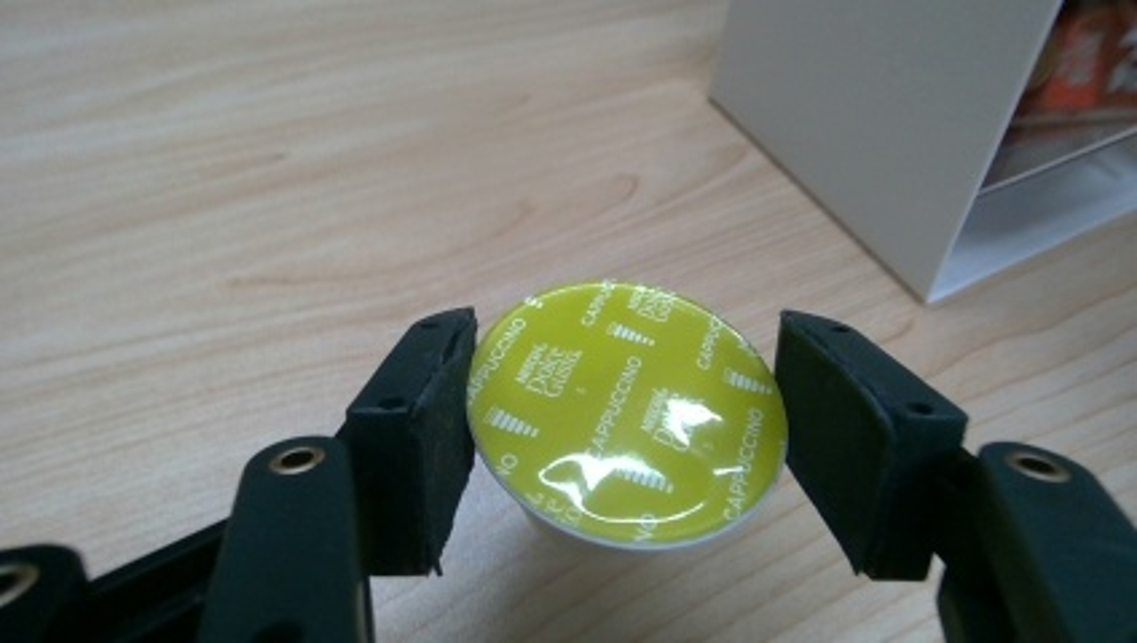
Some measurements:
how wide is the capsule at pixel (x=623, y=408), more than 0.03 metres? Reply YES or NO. YES.
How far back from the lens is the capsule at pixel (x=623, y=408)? 8.7 centimetres.
